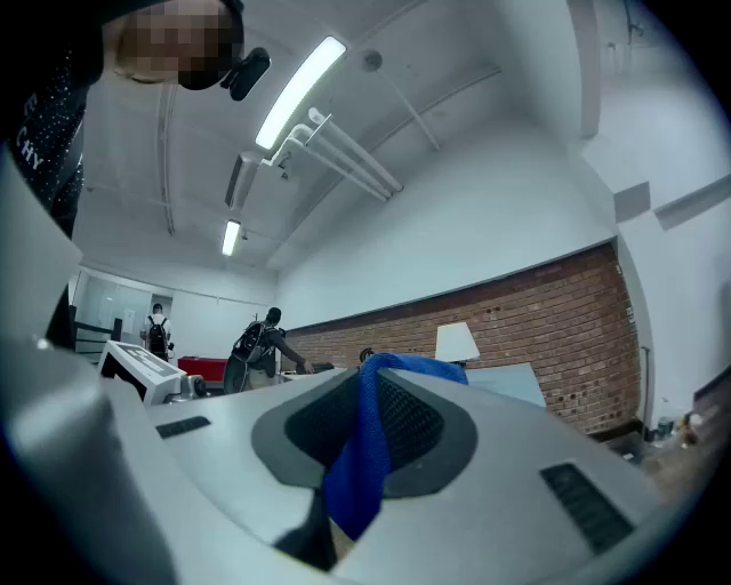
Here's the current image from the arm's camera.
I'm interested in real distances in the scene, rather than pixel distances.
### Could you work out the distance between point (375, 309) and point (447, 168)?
1.81 metres

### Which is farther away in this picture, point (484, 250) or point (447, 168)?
point (447, 168)

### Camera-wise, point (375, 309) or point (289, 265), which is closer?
point (375, 309)

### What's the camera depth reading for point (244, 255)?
3.75 metres

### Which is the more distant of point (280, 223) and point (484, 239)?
point (280, 223)

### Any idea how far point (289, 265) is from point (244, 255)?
1.17 metres

